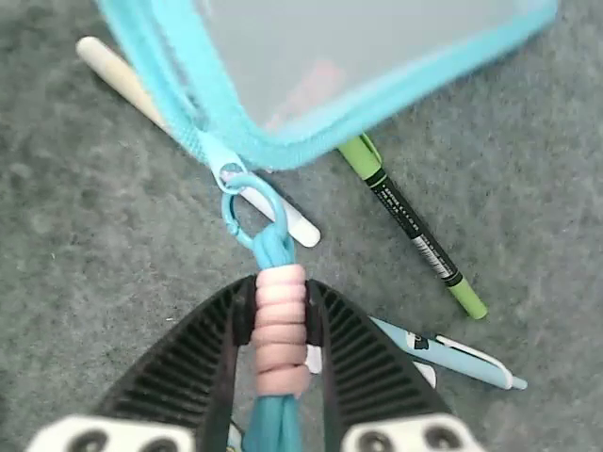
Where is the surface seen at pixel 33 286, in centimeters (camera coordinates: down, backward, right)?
(2.9, -20.5, -13.3)

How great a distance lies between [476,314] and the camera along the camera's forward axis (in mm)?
235

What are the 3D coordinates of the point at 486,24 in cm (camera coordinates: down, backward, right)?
(-10.9, -23.0, 9.5)

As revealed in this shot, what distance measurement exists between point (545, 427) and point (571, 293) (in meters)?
0.08

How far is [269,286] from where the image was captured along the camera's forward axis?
13.2 centimetres

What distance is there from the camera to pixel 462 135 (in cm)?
23.2

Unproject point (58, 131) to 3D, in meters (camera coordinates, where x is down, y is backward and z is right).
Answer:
(-0.045, -0.202, -0.119)

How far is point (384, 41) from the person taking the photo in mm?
222

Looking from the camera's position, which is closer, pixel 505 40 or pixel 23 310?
pixel 23 310

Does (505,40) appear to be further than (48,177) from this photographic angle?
Yes

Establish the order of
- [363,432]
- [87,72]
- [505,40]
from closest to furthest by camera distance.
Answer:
[363,432] < [87,72] < [505,40]

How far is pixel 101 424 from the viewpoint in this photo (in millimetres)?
73

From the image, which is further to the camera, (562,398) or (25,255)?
(562,398)

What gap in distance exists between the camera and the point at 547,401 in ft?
0.82

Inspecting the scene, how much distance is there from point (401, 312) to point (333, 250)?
0.169 feet

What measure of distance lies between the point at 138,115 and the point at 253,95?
5.6cm

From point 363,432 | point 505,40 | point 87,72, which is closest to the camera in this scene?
point 363,432

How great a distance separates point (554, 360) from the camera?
24.8 cm

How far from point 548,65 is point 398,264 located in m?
0.14

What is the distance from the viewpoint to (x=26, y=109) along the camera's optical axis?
0.20m

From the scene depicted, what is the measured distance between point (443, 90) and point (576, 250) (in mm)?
121

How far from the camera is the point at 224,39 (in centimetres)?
20.8

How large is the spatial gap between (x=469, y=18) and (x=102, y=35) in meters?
0.19
